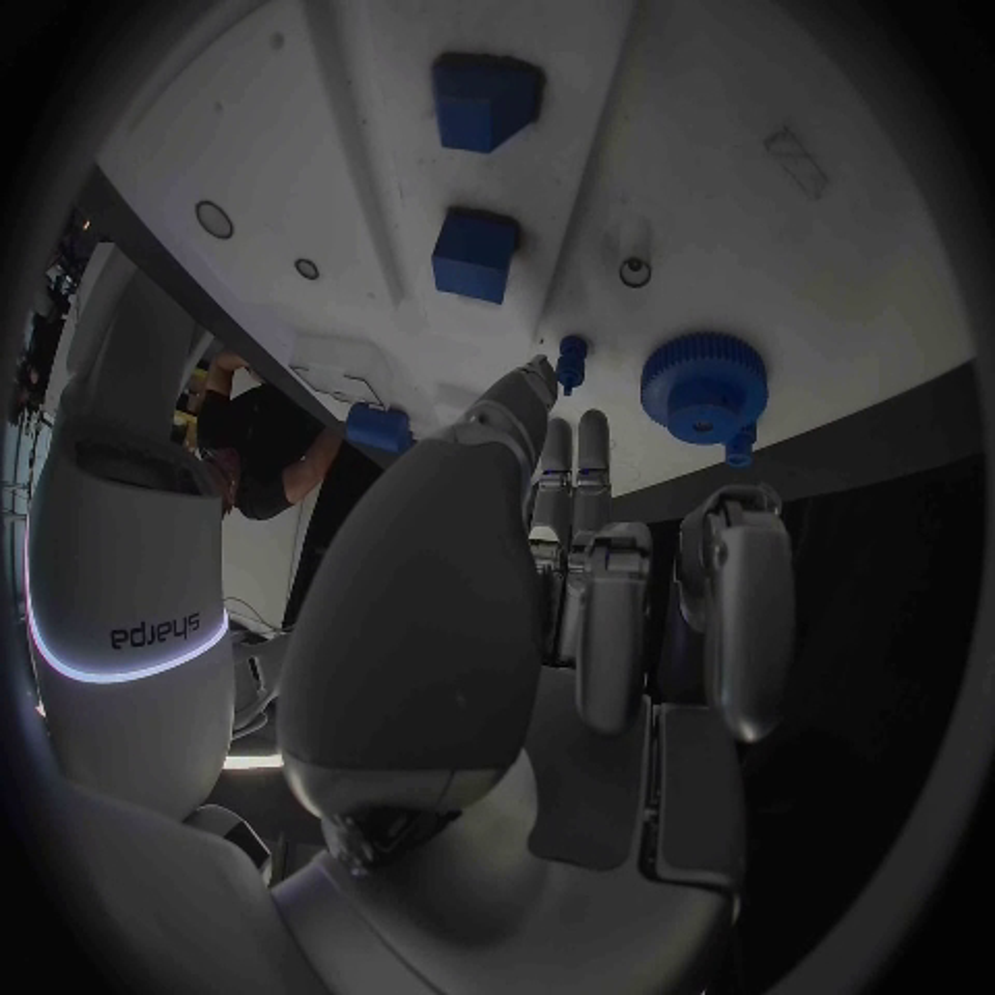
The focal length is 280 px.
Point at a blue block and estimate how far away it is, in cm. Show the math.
Position in the image: (471, 258)
Endpoints: (464, 296), (481, 217)
Size in pixels = √((481 - 464)² + (296 - 217)²) = 81 px
Real size ≈ 2.0 cm
Distance = focal length × real size / size in pixels = 280 × 2.0 / 81 = 6.9 cm
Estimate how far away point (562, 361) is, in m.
0.11
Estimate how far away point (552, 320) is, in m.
0.10
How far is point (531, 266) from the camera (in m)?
0.08
